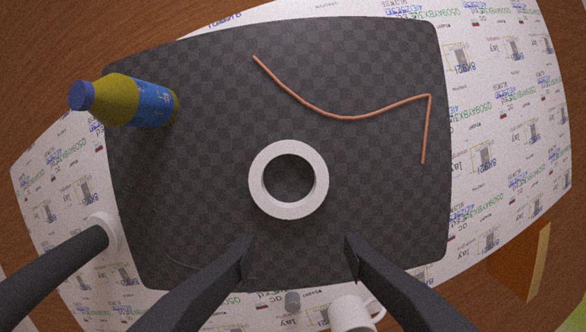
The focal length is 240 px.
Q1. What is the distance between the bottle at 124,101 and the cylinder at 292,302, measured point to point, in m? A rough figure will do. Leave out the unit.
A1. 0.37

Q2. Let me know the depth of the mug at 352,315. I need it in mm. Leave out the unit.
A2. 334

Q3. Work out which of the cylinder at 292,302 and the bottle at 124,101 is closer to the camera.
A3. bottle

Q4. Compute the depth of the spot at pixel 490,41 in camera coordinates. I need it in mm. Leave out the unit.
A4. 322

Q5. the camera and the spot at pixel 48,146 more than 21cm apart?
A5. Yes

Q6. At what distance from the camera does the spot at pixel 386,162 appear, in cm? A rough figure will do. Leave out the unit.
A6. 35

